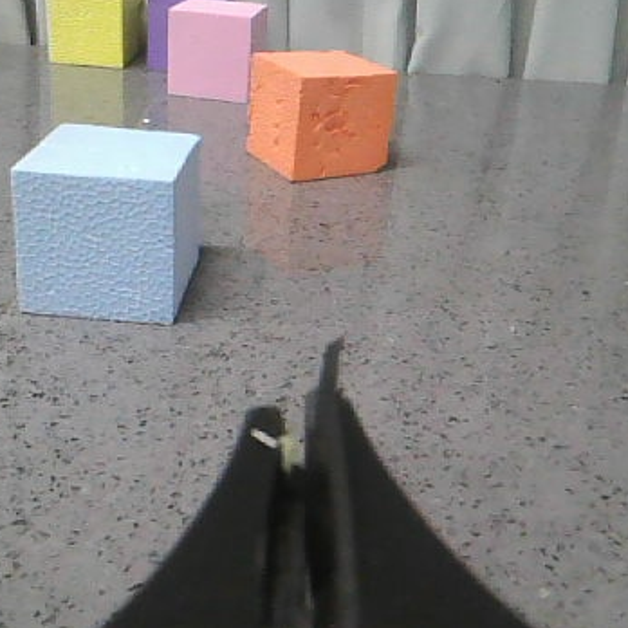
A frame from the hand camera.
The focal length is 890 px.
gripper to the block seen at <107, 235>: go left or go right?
left
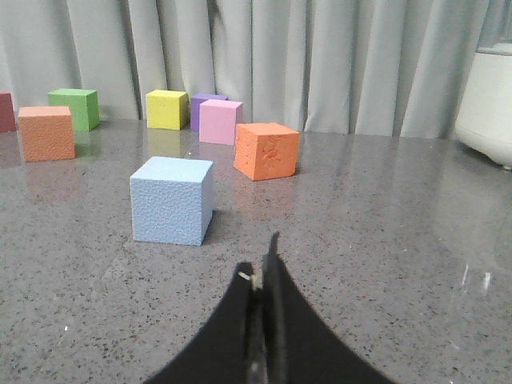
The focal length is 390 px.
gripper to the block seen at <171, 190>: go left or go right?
left
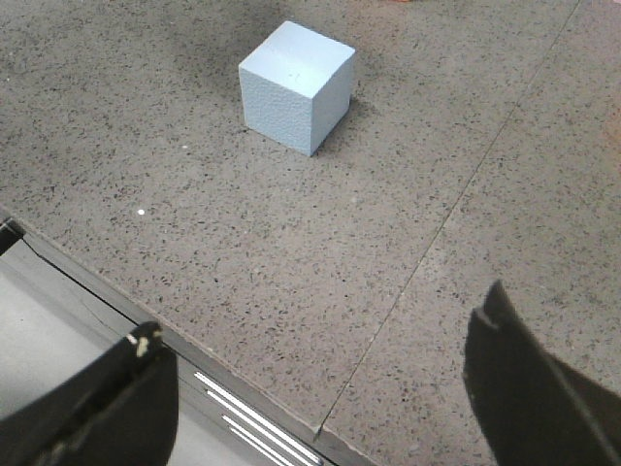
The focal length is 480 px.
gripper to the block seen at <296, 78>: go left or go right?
left
